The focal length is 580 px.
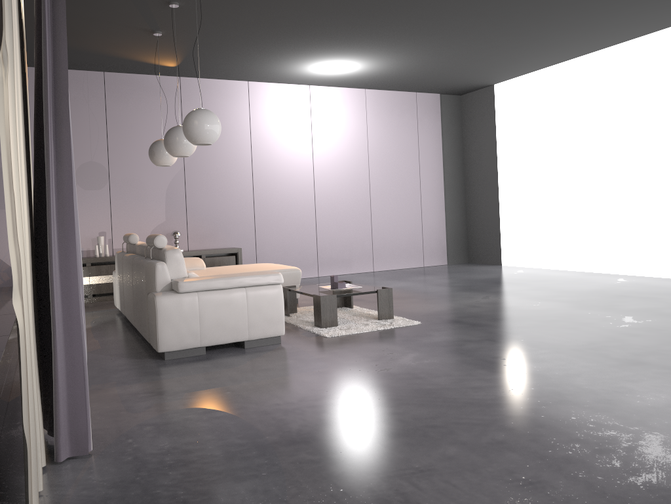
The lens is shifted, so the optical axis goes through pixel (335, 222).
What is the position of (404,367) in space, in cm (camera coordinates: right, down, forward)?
(42, 87, 352)

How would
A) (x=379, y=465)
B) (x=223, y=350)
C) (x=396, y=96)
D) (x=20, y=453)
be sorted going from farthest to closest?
(x=396, y=96) > (x=223, y=350) > (x=20, y=453) > (x=379, y=465)

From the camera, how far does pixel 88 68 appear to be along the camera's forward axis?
755 cm

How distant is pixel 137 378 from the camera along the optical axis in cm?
354

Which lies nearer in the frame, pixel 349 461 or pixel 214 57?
pixel 349 461

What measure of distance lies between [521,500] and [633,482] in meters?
0.41

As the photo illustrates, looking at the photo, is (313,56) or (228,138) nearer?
(313,56)

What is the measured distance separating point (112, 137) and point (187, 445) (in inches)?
245

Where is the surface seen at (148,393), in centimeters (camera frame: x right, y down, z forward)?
(-104, 94, 321)

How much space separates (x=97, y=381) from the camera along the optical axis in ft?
11.5

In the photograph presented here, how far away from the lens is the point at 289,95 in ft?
29.3

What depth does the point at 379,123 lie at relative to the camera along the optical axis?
31.6 feet

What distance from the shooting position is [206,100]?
27.4 ft

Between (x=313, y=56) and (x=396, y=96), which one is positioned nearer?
(x=313, y=56)

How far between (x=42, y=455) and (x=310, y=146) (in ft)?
23.5

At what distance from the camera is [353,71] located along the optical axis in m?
8.31

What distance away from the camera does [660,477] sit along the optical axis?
6.42 ft

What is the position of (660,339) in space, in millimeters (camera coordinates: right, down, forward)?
(2196, 786, 3925)

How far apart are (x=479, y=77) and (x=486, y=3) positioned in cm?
332

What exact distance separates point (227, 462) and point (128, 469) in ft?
1.23

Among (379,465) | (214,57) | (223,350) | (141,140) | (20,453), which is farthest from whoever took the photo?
(141,140)

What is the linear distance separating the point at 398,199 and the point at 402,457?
25.3 ft

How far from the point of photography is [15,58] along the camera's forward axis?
2.02 meters
